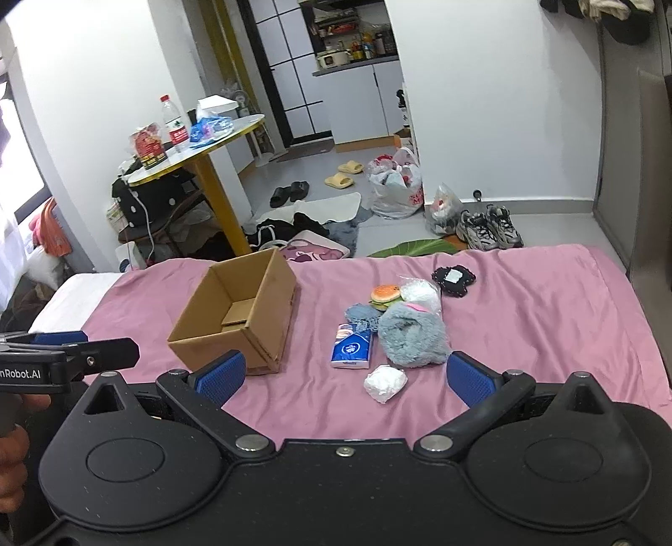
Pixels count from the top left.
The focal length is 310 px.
measured depth of the point at [408, 160]: 1.5 m
the point at [407, 129] depth from viewpoint: 1.7 m
the point at [408, 160] to the point at [103, 165] dist: 1.6 m
the point at [306, 118] depth from viewpoint: 2.8 m
viewer distance to the point at [103, 165]: 1.2 m
closer to camera (the point at [540, 476] vs the point at [335, 29]): the point at [540, 476]
3D distance between the point at [540, 476] and the point at [335, 29]: 3.0 m
